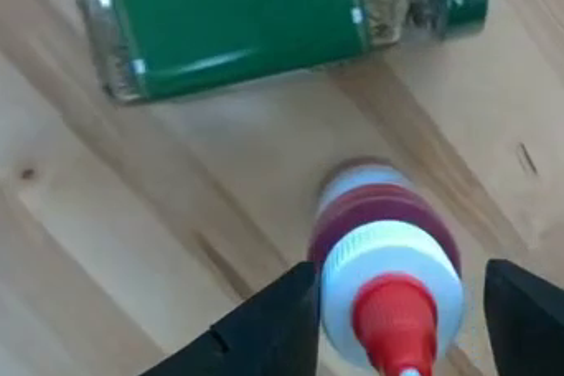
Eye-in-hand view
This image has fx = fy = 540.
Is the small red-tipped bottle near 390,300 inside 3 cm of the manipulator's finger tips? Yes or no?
Yes
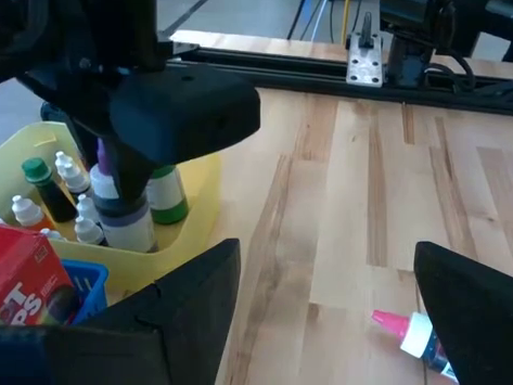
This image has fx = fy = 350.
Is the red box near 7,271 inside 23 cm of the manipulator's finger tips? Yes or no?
Yes
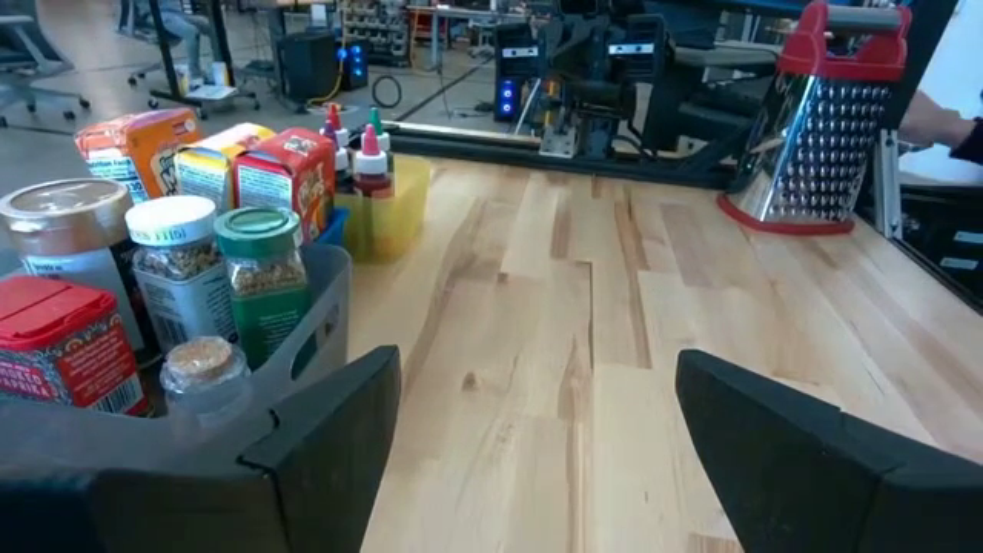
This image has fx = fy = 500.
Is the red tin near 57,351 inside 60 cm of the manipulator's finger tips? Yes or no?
Yes
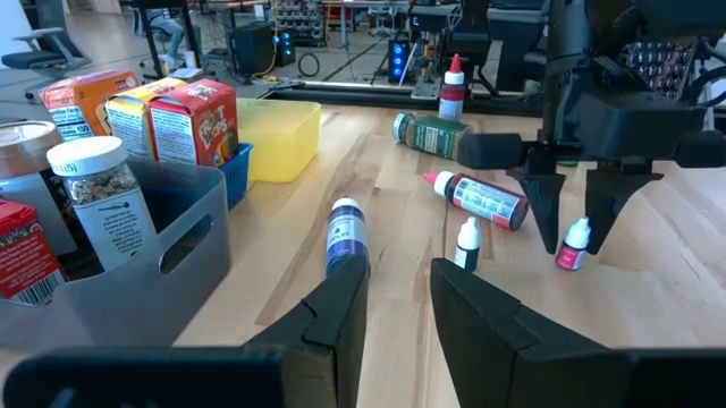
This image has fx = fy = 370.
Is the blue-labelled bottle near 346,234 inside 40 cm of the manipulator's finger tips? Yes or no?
Yes
